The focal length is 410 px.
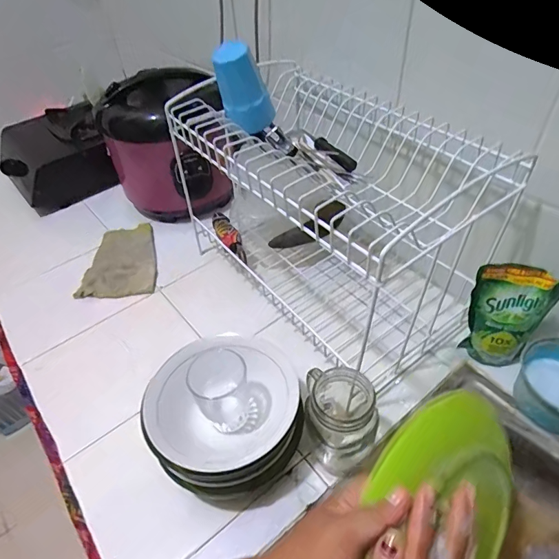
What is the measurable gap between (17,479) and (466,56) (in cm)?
188.3

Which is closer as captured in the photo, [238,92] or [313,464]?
[313,464]

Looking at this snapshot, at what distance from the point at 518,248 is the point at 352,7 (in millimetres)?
469

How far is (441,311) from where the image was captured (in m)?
0.64

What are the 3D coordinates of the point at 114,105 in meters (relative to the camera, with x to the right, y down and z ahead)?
(-0.315, -0.333, 0.791)

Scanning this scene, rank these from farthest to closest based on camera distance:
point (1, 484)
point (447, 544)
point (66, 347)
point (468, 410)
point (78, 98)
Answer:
point (1, 484), point (78, 98), point (66, 347), point (468, 410), point (447, 544)

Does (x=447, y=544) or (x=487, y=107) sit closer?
(x=447, y=544)

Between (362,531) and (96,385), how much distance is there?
539 millimetres

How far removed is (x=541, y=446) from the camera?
0.52 meters

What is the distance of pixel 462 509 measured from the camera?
0.30 m

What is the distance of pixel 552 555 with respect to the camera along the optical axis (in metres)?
0.53

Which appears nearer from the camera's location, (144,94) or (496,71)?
(496,71)

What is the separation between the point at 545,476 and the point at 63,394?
72.2 cm

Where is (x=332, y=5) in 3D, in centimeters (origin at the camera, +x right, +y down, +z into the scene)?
(8.6, -44.1, 66.5)

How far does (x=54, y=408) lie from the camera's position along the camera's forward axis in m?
0.66

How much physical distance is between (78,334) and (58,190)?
1.450ft

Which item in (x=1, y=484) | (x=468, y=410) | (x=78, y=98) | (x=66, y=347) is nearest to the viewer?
(x=468, y=410)

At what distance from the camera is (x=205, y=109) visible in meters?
0.60

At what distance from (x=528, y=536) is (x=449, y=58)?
627 mm

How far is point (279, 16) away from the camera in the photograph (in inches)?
27.28

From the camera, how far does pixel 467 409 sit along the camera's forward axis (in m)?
0.36

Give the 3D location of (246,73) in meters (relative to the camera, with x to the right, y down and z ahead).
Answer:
(-0.045, -0.284, 0.569)

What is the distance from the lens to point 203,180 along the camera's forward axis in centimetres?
81.7
